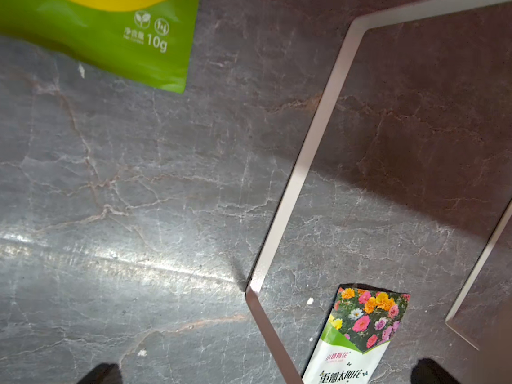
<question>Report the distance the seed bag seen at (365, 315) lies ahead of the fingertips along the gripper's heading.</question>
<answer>161 millimetres.</answer>
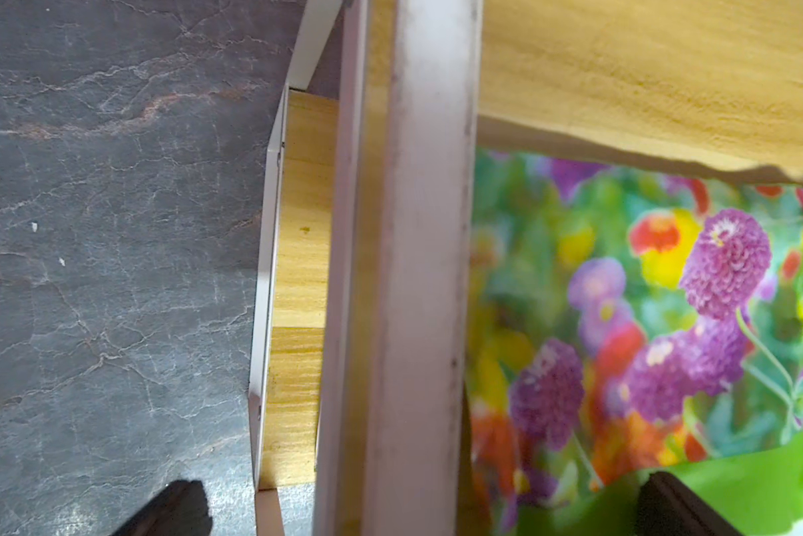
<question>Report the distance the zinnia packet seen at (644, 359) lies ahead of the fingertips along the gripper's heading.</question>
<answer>10 millimetres.</answer>
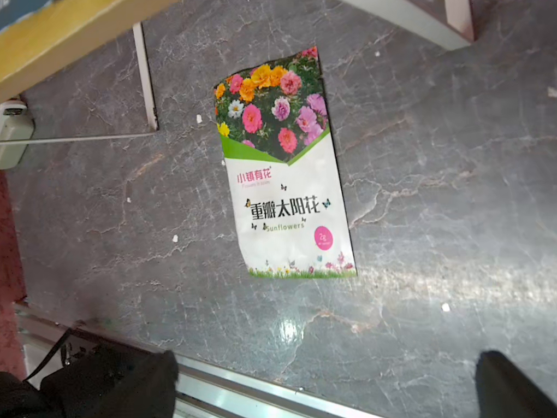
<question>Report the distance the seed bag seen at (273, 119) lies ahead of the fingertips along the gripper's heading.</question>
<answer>193 millimetres.</answer>
